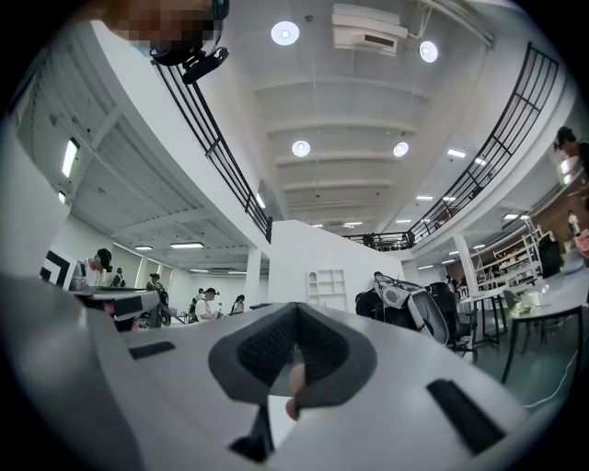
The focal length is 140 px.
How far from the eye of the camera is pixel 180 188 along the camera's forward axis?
6.028 ft

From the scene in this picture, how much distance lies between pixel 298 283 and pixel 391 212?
7.619 m

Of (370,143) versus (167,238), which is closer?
(167,238)

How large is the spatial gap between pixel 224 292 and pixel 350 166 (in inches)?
354.05

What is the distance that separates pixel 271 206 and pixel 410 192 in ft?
23.781

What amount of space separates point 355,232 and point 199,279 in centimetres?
1098.8

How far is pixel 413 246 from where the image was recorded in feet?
17.728

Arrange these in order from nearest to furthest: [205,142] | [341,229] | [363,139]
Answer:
1. [205,142]
2. [363,139]
3. [341,229]

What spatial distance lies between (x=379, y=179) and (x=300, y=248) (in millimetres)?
6030

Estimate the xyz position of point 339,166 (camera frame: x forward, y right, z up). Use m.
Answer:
(6.130, 2.015, 3.282)

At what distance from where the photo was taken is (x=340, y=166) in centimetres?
610.8

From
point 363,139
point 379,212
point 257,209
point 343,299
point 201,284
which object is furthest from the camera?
point 379,212

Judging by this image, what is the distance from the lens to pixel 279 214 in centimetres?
719.2

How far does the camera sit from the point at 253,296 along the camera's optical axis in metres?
3.065

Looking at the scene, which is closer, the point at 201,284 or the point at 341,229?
the point at 201,284

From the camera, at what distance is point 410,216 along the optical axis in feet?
27.199

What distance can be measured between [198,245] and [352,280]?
426.7 centimetres

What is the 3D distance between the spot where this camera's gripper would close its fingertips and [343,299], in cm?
397.2

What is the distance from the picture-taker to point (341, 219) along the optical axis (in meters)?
9.890

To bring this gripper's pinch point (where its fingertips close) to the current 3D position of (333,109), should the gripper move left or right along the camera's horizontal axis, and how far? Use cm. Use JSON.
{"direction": "right", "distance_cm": 126.2}

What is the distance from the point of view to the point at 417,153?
4.431 m

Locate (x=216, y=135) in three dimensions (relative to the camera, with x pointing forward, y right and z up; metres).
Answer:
(2.110, -1.535, 1.910)

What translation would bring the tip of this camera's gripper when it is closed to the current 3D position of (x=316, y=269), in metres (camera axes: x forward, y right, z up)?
(3.902, 0.569, -0.939)

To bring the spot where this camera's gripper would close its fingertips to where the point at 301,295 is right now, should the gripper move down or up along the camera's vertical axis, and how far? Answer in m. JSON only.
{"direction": "down", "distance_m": 1.636}

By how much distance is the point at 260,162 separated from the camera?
415.7 centimetres

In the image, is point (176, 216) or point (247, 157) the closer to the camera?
point (176, 216)

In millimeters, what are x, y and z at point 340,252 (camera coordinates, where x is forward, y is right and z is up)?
(4185, 1331, -530)
